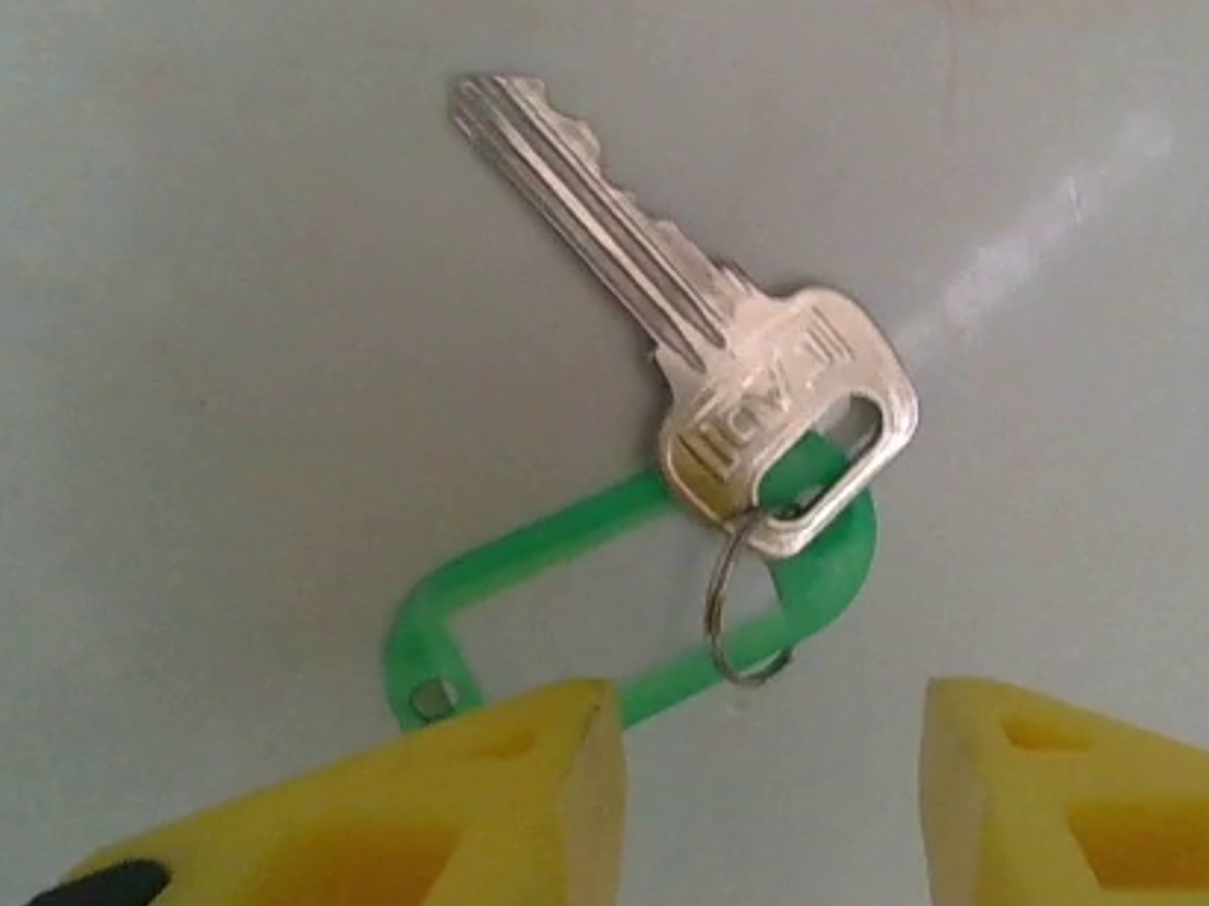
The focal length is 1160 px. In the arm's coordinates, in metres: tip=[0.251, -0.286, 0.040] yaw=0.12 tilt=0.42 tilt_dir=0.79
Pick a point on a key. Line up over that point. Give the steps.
Key: at (757, 366)
Spot straight below the gripper: (700, 619)
Error right in the picture: about 0.005 m
Error up in the picture: about 0.026 m
Picture right, in the arm's axes = (cos(yaw), sin(yaw)) = (cos(0.12), sin(0.12)) = (0.993, 0.120)
Picture up, in the arm's axes = (-sin(yaw), cos(yaw)) = (-0.120, 0.993)
Move = error right * picture right + error up * picture up = 0.005 * (0.993, 0.120) + 0.026 * (-0.120, 0.993) = (0.002, 0.026) m
Goal = tip + move = (0.251, -0.286) + (0.002, 0.026) = (0.253, -0.260) m
Length of the move = sqrt(0.002^2 + 0.026^2) = 0.026 m
Lined up already (within 0.02 m)? 0.026 >= 0.02, so no
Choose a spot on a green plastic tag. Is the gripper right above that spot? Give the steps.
Green plastic tag: at (436, 686)
Spot straight below the gripper: (700, 619)
Error right in the picture: about -0.026 m
Error up in the picture: about -0.003 m
Picture right, in the arm's axes = (cos(yaw), sin(yaw)) = (cos(0.12), sin(0.12)) = (0.993, 0.120)
Picture up, in the arm's axes = (-sin(yaw), cos(yaw)) = (-0.120, 0.993)
Move = error right * picture right + error up * picture up = -0.026 * (0.993, 0.120) + (-0.003) * (-0.120, 0.993) = (-0.025, -0.006) m
Goal = tip + move = (0.251, -0.286) + (-0.025, -0.006) = (0.226, -0.292) m
Length of the move = sqrt((-0.025)^2 + (-0.006)^2) = 0.026 m
Lined up (within 0.02 m)? 0.026 >= 0.02, so no
